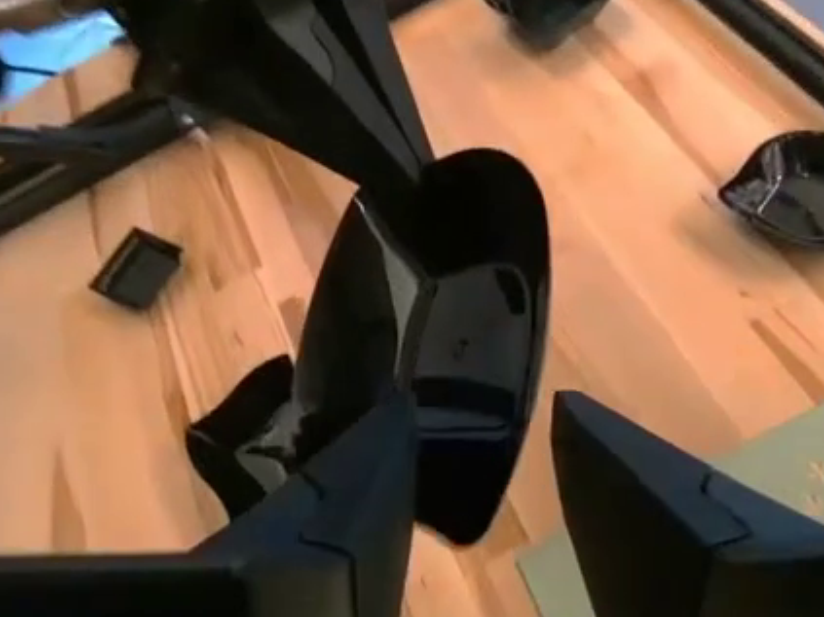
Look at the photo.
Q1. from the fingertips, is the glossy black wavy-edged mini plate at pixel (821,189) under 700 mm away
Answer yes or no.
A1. Yes

